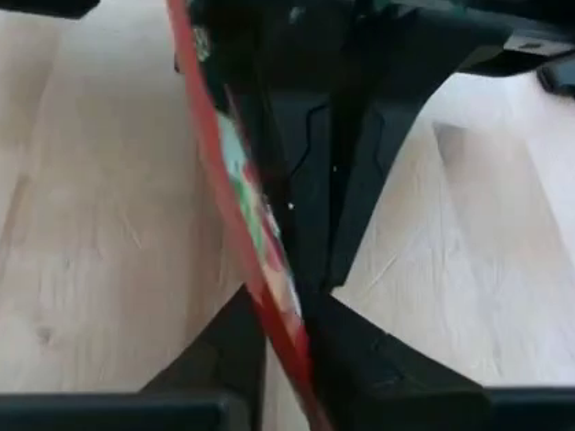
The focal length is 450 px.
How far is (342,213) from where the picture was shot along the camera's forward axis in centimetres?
10.4

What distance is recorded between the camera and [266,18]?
0.087 meters

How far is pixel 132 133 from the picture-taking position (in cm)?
12.9

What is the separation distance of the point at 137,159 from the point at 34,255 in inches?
1.57

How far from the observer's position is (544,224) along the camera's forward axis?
0.587ft

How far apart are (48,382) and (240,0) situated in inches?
3.49

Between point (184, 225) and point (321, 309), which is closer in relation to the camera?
point (321, 309)

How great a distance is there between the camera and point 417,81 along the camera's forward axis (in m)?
0.102

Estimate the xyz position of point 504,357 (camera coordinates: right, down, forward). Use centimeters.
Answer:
(6.4, 4.3, 14.1)

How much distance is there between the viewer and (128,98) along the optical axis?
5.33 inches

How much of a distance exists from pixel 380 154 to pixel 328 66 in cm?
2.3

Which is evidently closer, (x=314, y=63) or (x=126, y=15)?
(x=314, y=63)

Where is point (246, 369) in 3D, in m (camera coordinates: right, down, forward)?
(-0.006, 0.022, 0.063)

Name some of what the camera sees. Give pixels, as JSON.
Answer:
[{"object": "sachet", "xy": [250, 224]}]

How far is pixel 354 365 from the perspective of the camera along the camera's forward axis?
6.7 cm

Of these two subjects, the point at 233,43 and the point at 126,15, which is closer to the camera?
the point at 233,43

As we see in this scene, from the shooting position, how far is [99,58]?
0.455 ft

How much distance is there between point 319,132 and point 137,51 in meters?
0.083
